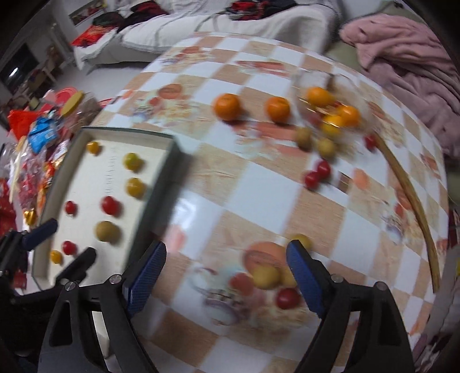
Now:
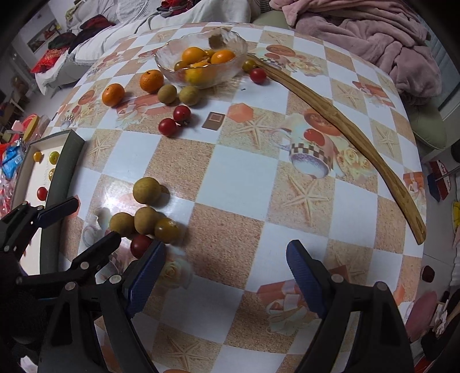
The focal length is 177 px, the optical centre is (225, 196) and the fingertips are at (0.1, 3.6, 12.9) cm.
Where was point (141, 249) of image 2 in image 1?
[289, 303]
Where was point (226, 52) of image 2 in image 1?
[353, 110]
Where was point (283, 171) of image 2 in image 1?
[381, 238]
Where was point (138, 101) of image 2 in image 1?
[261, 127]
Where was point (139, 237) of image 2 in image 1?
[287, 292]
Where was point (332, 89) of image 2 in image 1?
[409, 164]
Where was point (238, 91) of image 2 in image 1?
[356, 154]
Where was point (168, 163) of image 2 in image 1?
[309, 218]
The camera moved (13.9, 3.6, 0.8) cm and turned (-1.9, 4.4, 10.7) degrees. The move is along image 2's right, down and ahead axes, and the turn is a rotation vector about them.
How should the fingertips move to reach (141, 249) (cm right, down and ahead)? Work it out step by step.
Same point in image 1: (289, 303)
Lens distortion: too large to triangulate
Depth by eye ≈ 13.5 cm
Right of the camera ≈ -7.2 cm
Down from the camera ≈ 4.6 cm
From the fingertips = (right, down, depth) - fingertips = (-7.2, 4.6, 13.5) - (0.1, 3.6, 12.9) = (-7.3, 1.0, 0.6) cm
Would closing now pinch that exact spot? no
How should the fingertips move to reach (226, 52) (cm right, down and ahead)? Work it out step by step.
Same point in image 1: (353, 110)
Lens distortion: too large to triangulate
Depth by eye ≈ 17.8 cm
Right of the camera ≈ 0.0 cm
Down from the camera ≈ -19.2 cm
From the fingertips = (right, down, depth) - fingertips = (0.0, -19.2, 17.8) - (0.1, 3.6, 12.9) = (-0.1, -22.8, 4.9) cm
Would closing now pinch that exact spot? no
